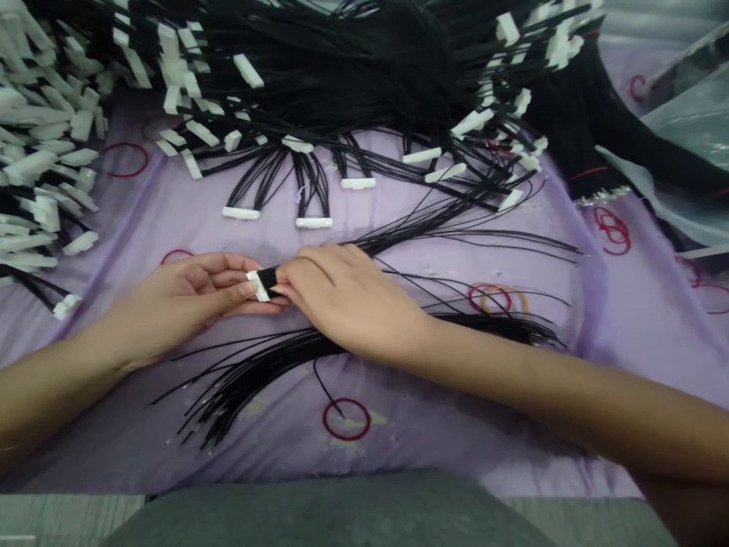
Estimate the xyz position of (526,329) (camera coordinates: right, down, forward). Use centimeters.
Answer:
(13.3, 6.4, 25.3)

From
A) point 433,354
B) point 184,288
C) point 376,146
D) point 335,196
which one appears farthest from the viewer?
point 376,146

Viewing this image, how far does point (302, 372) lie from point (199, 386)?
0.080 meters

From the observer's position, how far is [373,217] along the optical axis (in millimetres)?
232

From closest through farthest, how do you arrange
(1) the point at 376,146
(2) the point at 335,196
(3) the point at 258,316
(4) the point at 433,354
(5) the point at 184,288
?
1. (5) the point at 184,288
2. (4) the point at 433,354
3. (3) the point at 258,316
4. (2) the point at 335,196
5. (1) the point at 376,146

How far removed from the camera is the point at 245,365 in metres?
0.170

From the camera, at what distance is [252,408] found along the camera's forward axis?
0.544 ft

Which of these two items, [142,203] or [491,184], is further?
[491,184]

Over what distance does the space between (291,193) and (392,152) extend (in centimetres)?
12.0

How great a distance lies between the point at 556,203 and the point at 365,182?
0.622ft

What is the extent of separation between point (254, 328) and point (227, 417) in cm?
8.8

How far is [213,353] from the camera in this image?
16.6 centimetres

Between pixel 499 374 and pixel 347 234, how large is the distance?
0.541 ft

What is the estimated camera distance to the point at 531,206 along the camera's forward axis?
0.288m

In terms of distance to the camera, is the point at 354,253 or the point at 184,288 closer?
the point at 184,288

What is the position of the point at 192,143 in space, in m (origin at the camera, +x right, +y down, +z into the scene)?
(-0.160, -0.165, 0.191)

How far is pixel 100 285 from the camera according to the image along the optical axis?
14.5 centimetres

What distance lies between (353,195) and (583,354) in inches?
10.68

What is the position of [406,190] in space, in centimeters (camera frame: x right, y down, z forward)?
(3.7, -10.8, 25.2)

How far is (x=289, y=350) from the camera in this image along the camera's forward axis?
0.606 feet

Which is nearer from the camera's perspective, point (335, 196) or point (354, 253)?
point (354, 253)

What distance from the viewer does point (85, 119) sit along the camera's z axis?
13.7cm

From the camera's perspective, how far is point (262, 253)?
19.5 centimetres
